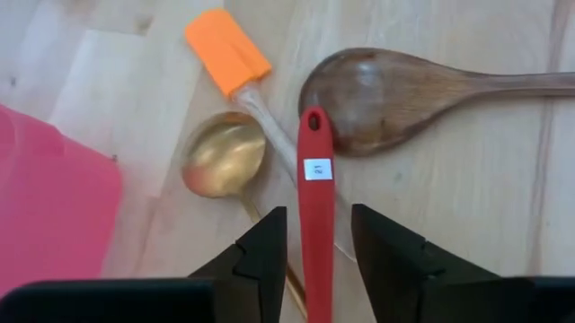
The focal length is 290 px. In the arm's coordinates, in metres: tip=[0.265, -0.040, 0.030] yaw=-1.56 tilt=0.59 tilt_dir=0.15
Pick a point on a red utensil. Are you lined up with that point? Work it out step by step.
Red utensil: pixel (316, 183)
Where the gripper would land: (317, 218)
Error right in the picture: about 0.000 m
Error up in the picture: about 0.016 m
Picture right, in the arm's axes = (cos(yaw), sin(yaw)) = (cos(-1.56), sin(-1.56)) = (0.011, -1.000)
Picture up, in the arm's axes = (-sin(yaw), cos(yaw)) = (1.000, 0.011)
Move = error right * picture right + error up * picture up = 0.000 * (0.011, -1.000) + 0.016 * (1.000, 0.011) = (0.016, 0.000) m
New position = tip + move = (0.265, -0.040) + (0.016, 0.000) = (0.281, -0.040) m
Distance to move = sqrt(0.016^2 + 0.000^2) = 0.016 m
Lined up (within 0.02 m)? 0.016 < 0.02, so yes
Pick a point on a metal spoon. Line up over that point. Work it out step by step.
Metal spoon: pixel (226, 147)
Where the gripper would land: (317, 218)
Error right in the picture: about -0.049 m
Error up in the picture: about 0.041 m
Picture right, in the arm's axes = (cos(yaw), sin(yaw)) = (cos(-1.56), sin(-1.56)) = (0.011, -1.000)
Picture up, in the arm's axes = (-sin(yaw), cos(yaw)) = (1.000, 0.011)
Move = error right * picture right + error up * picture up = -0.049 * (0.011, -1.000) + 0.041 * (1.000, 0.011) = (0.040, 0.049) m
New position = tip + move = (0.265, -0.040) + (0.040, 0.049) = (0.305, 0.009) m
Distance to move = sqrt(0.040^2 + 0.049^2) = 0.063 m
Lined up already (within 0.02 m)? 0.063 >= 0.02, so no
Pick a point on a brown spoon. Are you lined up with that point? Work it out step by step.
Brown spoon: pixel (384, 91)
Where the gripper would land: (317, 218)
Error right in the picture: about 0.036 m
Error up in the picture: about 0.065 m
Picture right, in the arm's axes = (cos(yaw), sin(yaw)) = (cos(-1.56), sin(-1.56)) = (0.011, -1.000)
Picture up, in the arm's axes = (-sin(yaw), cos(yaw)) = (1.000, 0.011)
Move = error right * picture right + error up * picture up = 0.036 * (0.011, -1.000) + 0.065 * (1.000, 0.011) = (0.065, -0.035) m
New position = tip + move = (0.265, -0.040) + (0.065, -0.035) = (0.330, -0.075) m
Distance to move = sqrt(0.065^2 + (-0.035)^2) = 0.074 m
Lined up (within 0.02 m)? 0.074 >= 0.02, so no
